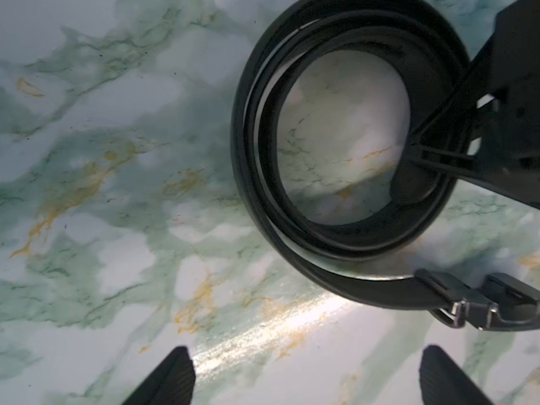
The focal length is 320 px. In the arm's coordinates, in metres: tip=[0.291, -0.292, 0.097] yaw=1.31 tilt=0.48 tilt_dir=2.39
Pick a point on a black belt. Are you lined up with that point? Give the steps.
Black belt: at (258, 149)
Spot straight below the gripper: (261, 265)
Offset right in the image: about -0.003 m
Offset up in the image: about 0.062 m
Image right, in the arm's axes = (cos(yaw), sin(yaw)) = (cos(1.31), sin(1.31)) = (0.258, 0.966)
Image up, in the arm's axes = (-sin(yaw), cos(yaw)) = (-0.966, 0.258)
Move = offset right * image right + offset up * image up = -0.003 * (0.258, 0.966) + 0.062 * (-0.966, 0.258) = (-0.061, 0.013) m
Goal = tip + move = (0.291, -0.292) + (-0.061, 0.013) = (0.230, -0.279) m
Distance to move = sqrt((-0.061)^2 + 0.013^2) = 0.062 m
Lined up (within 0.02 m)? 0.062 >= 0.02, so no
